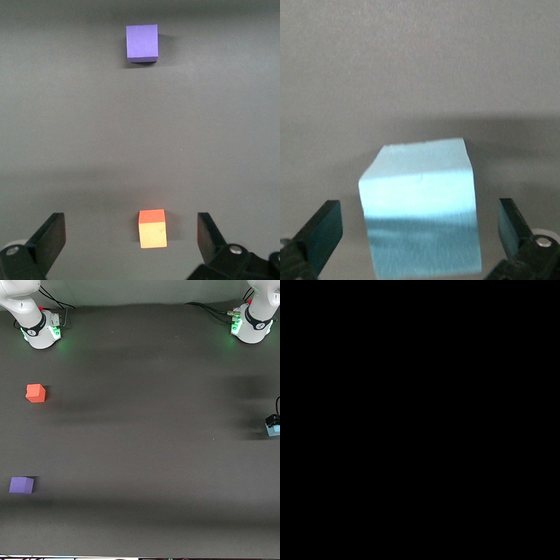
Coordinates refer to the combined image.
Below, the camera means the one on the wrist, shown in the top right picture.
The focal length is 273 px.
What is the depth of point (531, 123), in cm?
18.9
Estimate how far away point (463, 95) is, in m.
0.188
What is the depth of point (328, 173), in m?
0.201
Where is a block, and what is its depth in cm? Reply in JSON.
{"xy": [420, 216], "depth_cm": 13.6}
